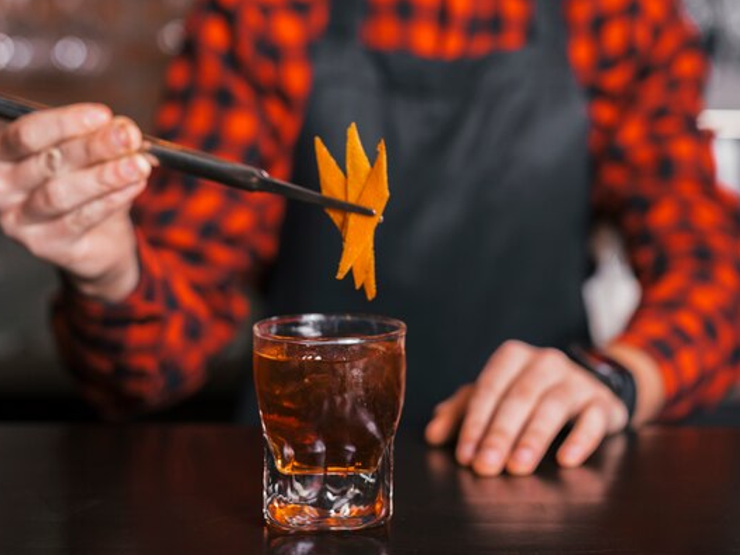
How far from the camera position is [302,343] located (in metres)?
0.79

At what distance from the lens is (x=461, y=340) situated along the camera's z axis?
1.57 meters

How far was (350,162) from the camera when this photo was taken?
874 mm

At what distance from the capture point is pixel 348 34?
1.60m

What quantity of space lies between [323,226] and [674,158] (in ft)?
1.58

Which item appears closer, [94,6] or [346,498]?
[346,498]

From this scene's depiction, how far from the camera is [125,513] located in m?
0.84

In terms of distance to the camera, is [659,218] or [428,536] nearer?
[428,536]

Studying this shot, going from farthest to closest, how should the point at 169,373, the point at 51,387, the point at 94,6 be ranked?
the point at 94,6 → the point at 51,387 → the point at 169,373

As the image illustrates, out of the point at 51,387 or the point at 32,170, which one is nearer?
the point at 32,170

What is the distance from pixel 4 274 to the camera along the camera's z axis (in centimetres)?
246

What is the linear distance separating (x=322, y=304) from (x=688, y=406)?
48 cm

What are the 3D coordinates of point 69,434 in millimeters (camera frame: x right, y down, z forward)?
(-267, 140, 1069)

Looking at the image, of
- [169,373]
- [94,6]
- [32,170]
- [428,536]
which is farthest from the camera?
[94,6]

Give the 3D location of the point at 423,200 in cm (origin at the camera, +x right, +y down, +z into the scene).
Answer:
(7, -10, 158)

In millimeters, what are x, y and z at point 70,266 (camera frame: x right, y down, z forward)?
(-287, -11, 1153)

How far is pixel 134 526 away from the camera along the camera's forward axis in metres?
0.81

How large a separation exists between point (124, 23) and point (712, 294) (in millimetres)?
2045

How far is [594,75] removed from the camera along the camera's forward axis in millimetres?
1651

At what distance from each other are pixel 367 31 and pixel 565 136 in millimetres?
302

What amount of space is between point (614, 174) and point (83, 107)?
0.89m

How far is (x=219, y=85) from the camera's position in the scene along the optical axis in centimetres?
158

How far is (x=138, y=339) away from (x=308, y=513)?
0.60 m
